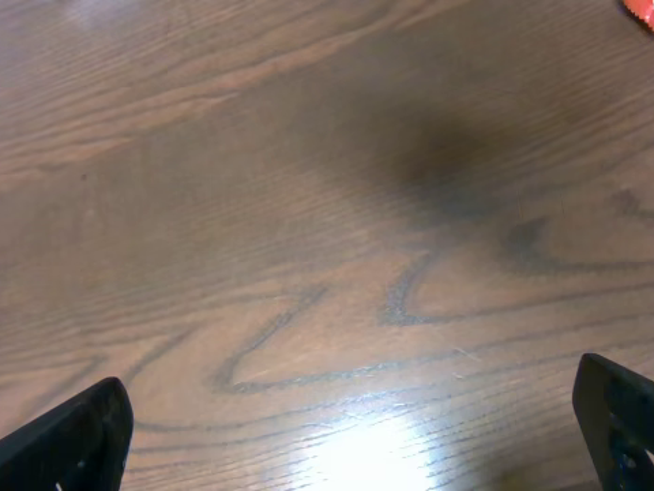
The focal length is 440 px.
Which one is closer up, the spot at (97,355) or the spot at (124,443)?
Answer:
the spot at (124,443)
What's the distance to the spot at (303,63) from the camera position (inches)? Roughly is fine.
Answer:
14in
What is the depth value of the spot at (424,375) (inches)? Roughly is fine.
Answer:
12in
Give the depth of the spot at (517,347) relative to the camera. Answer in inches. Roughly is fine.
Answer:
11in
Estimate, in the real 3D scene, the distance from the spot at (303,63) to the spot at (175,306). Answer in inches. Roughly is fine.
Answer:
9in
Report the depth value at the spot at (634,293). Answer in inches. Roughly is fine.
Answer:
11in
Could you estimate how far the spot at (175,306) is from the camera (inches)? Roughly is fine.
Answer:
14in
